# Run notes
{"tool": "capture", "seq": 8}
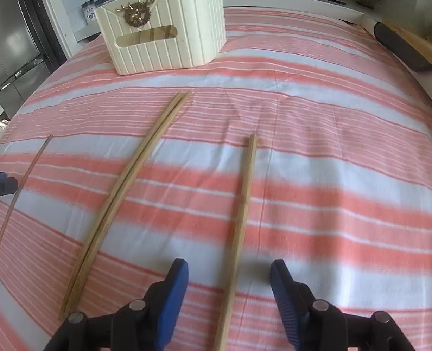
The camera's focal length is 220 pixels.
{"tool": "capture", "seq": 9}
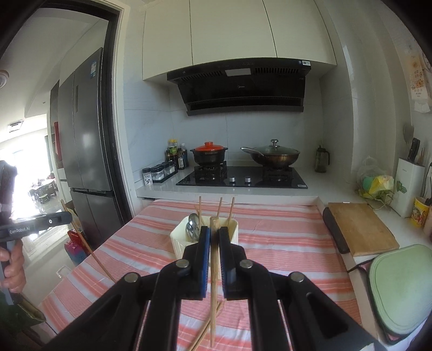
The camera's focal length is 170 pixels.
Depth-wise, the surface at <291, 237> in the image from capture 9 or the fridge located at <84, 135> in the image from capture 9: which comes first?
The surface at <291, 237> in the image from capture 9
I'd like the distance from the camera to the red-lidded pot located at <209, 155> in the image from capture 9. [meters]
About 1.023 m
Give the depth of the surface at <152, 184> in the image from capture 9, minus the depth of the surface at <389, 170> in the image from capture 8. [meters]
0.878 m
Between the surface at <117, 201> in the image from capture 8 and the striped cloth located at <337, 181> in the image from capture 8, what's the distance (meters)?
About 0.165 m
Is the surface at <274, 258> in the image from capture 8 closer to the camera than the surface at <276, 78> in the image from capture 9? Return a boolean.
True
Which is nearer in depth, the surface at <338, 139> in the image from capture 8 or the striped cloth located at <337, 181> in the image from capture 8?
The striped cloth located at <337, 181> in the image from capture 8
